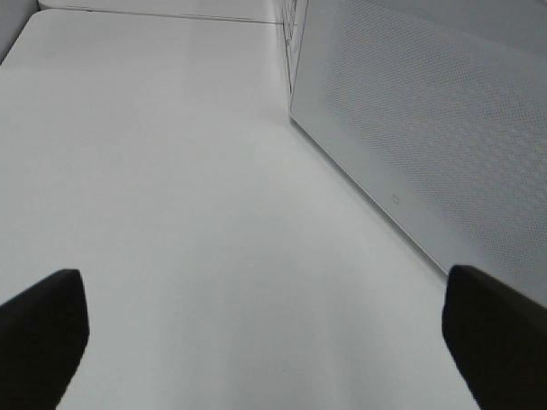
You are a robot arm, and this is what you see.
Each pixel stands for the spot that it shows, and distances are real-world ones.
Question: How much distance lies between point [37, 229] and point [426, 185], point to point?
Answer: approx. 35 cm

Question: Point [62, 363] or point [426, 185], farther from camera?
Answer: point [426, 185]

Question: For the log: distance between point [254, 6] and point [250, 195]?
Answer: approx. 38 cm

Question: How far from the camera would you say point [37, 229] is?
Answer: approx. 40 cm

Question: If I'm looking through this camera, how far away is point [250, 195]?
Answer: approx. 45 cm

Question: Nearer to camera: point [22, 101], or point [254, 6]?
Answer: point [22, 101]

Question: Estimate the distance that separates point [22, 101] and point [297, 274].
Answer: approx. 38 cm

